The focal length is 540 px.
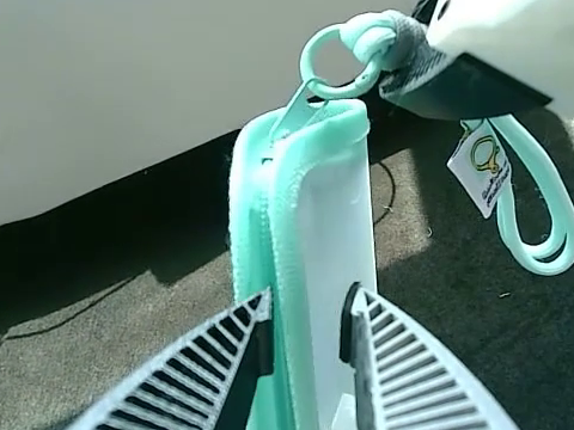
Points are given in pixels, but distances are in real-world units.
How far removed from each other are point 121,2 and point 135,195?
21.3 centimetres

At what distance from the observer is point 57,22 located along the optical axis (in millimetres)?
352

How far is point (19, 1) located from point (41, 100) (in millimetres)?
70

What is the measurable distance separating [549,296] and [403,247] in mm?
108

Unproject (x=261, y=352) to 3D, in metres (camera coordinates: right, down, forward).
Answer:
(-0.006, 0.033, 0.128)

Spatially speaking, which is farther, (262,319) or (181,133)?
(181,133)

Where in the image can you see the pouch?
(325, 213)

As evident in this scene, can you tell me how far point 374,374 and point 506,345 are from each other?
10.36 inches

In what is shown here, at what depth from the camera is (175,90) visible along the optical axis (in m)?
0.416

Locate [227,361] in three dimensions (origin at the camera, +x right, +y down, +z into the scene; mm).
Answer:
(-12, 29, 109)

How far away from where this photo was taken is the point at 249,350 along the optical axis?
0.387ft

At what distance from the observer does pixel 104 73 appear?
38.6cm

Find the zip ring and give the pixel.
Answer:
(335, 56)

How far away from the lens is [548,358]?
31.6 cm

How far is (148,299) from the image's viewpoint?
0.448m

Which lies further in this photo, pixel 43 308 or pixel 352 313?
pixel 43 308

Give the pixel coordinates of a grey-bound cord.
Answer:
(374, 36)

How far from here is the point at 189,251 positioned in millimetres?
470

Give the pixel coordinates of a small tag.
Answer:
[483, 164]

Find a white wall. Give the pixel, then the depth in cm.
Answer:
(85, 56), 37.4 cm

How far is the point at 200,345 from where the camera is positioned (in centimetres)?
11.4

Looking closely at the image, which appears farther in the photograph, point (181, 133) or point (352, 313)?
point (181, 133)
